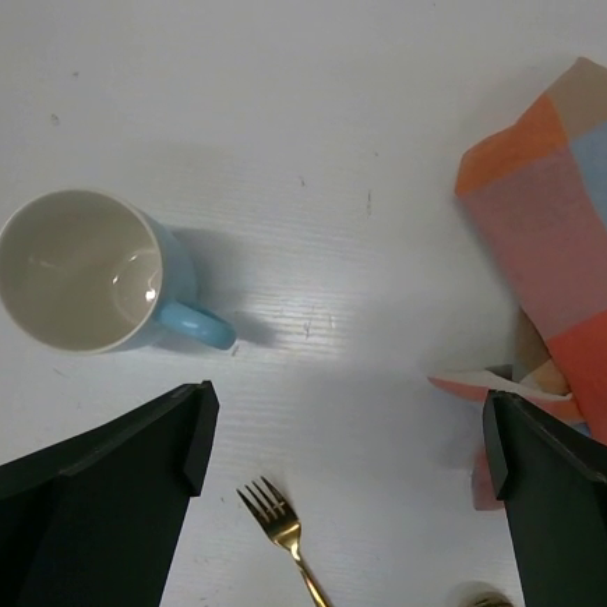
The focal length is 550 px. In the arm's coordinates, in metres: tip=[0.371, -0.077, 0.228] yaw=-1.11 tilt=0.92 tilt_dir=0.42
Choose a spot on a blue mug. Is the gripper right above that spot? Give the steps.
Blue mug: pixel (90, 272)
Where the gripper would land: (345, 378)
Gap right in the image ~ -0.153 m
Gap up in the image ~ 0.063 m
Image right, in the arm's axes = (cos(yaw), sin(yaw)) = (cos(-1.11), sin(-1.11)) = (0.445, -0.896)
Image up, in the arm's axes = (-sin(yaw), cos(yaw)) = (0.896, 0.445)
Move = gap right * image right + gap up * image up = -0.153 * (0.445, -0.896) + 0.063 * (0.896, 0.445) = (-0.012, 0.165) m
Target = tip + move = (0.371, -0.077) + (-0.012, 0.165) = (0.359, 0.088) m
Length of the move = sqrt((-0.012)**2 + 0.165**2) = 0.165 m
Lined up (within 0.02 m)? 0.165 >= 0.02, so no
